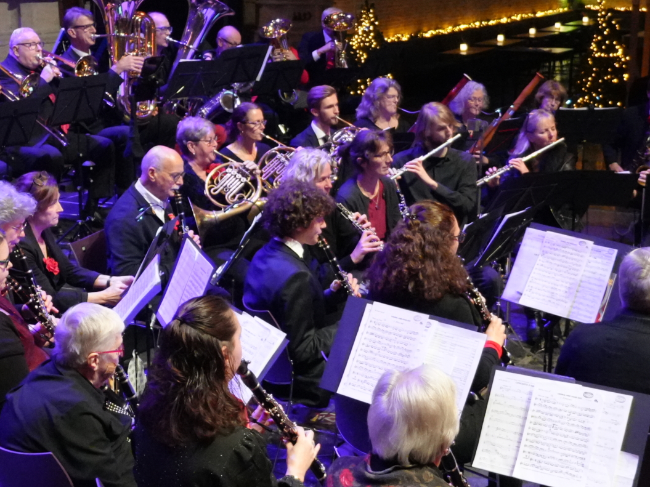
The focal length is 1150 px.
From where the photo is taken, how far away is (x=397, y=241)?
470 centimetres

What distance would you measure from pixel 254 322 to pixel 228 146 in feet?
9.99

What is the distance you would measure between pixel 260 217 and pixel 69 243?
1243 mm

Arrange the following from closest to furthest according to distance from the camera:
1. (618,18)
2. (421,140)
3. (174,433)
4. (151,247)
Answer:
(174,433), (151,247), (421,140), (618,18)

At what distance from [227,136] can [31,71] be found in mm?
1445

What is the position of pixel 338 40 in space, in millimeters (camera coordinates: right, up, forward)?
(123, 1899, 10736)

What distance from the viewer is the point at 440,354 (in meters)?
4.00

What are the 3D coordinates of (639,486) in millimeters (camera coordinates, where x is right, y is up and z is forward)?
(1017, -788, 3794)

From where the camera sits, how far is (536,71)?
15.6 m

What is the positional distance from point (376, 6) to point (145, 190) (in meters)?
10.0

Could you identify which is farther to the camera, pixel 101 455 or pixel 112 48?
pixel 112 48

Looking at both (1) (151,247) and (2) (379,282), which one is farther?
(1) (151,247)

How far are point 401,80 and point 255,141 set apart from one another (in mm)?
6424

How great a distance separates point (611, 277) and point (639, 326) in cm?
108

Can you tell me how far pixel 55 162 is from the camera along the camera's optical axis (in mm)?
7945

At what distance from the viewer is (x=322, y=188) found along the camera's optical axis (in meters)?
5.99

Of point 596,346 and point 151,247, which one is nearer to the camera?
point 596,346

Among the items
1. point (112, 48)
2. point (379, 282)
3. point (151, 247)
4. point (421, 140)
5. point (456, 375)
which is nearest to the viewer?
point (456, 375)

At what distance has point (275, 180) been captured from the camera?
7034mm

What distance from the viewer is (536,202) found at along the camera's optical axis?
20.9ft

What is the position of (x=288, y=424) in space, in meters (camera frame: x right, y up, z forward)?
(-0.12, -0.60, 3.83)

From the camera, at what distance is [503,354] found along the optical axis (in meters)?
4.82

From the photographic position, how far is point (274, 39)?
1052cm
